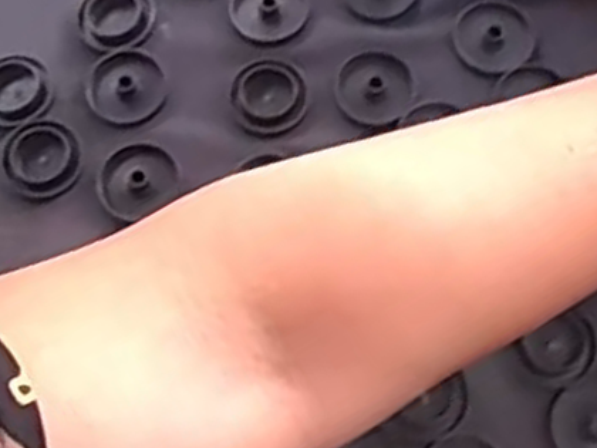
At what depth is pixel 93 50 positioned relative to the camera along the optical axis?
44.1 cm

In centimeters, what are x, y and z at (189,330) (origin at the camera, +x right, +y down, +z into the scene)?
(-2.6, 2.5, 24.8)

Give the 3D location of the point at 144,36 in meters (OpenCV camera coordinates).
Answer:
(-0.067, -0.081, 0.438)

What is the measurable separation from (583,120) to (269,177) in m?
0.09

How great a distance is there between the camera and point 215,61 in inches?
17.12

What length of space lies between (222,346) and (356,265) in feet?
0.13

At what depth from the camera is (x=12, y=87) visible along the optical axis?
0.43 m

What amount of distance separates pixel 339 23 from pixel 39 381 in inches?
9.90

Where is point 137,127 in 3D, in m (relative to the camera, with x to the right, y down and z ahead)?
(-0.068, -0.041, 0.427)

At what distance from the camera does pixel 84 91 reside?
43.3cm

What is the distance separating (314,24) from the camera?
1.436 ft

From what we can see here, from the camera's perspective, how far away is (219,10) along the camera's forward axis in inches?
17.51

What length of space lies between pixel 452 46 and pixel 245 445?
22.9 centimetres

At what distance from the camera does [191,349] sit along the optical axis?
9.76 inches

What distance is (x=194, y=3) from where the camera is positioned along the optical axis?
44.6 cm

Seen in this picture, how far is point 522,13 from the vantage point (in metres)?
0.43
